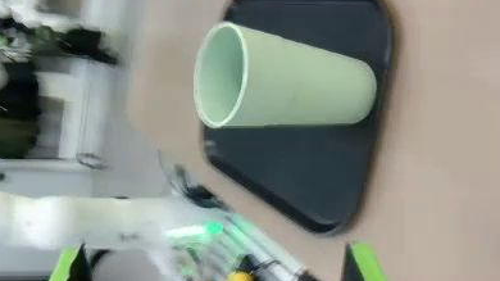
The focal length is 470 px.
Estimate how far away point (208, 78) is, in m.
0.421
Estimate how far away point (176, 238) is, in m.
0.935
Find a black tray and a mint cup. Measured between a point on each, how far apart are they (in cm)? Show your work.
Black tray: pixel (307, 171), depth ≈ 51.4 cm
Mint cup: pixel (258, 78), depth ≈ 35.3 cm
Gap across the image ≈ 11.5 cm
Depth gap = 51.4 - 35.3 = 16.1 cm
Straight-line distance = √(gap across the image² + depth gap²) = √(11.5² + 16.1²) = 19.8 cm
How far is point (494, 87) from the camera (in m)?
0.318
